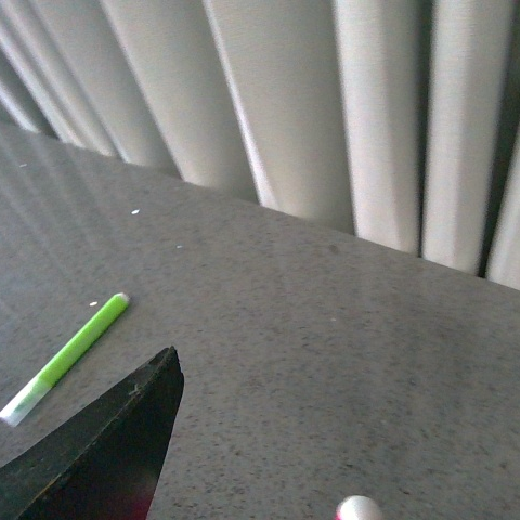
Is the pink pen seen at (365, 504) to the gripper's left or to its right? right
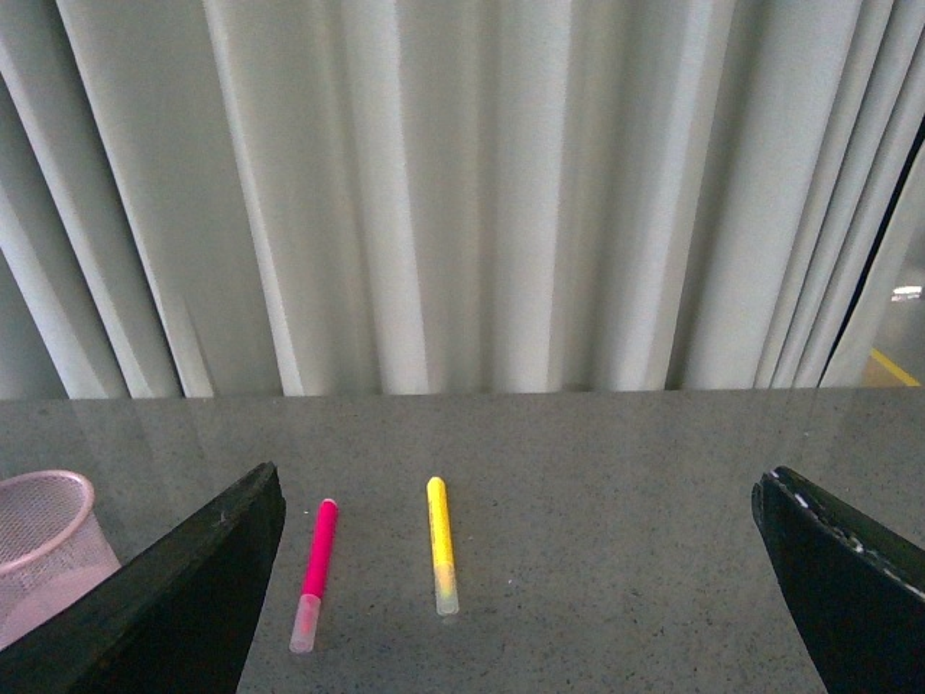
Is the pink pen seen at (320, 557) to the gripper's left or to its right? left
